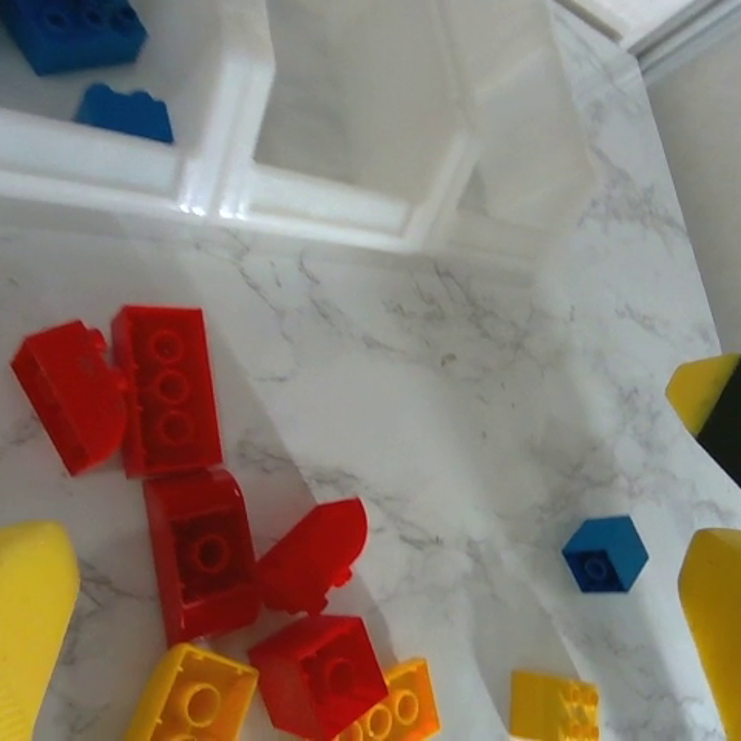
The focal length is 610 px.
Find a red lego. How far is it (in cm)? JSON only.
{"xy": [320, 672], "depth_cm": 21.5}
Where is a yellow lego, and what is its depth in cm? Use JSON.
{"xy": [553, 709], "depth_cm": 31.3}
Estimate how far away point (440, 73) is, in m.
0.30
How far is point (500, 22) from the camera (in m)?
0.39
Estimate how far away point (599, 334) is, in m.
0.48
